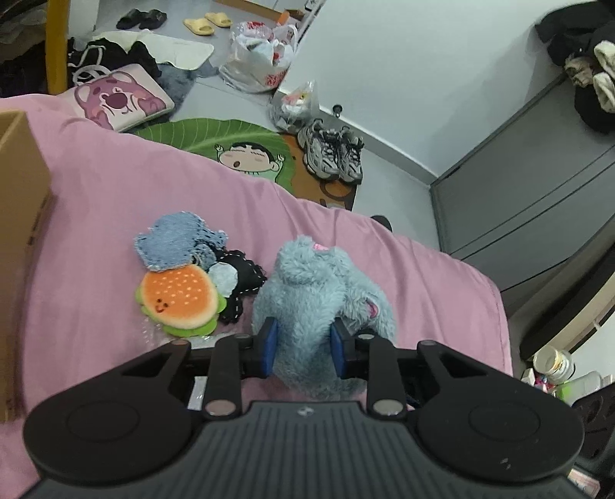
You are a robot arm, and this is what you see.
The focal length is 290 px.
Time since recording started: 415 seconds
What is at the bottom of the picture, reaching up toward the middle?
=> It is a black two-fingered gripper.
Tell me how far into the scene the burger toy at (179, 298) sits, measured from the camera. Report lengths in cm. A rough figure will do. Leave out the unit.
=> 17
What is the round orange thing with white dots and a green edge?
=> It looks like a toy burger.
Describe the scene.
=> A black gripper is reaching for a fluffy grey-blue plush on a pink cloth-covered surface, with a few other soft items beside it. Behind it, shoes, plastic bags and a green mat with a cartoon face lie on a grey floor.
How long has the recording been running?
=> 415 seconds
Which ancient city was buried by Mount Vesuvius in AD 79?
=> Pompeii
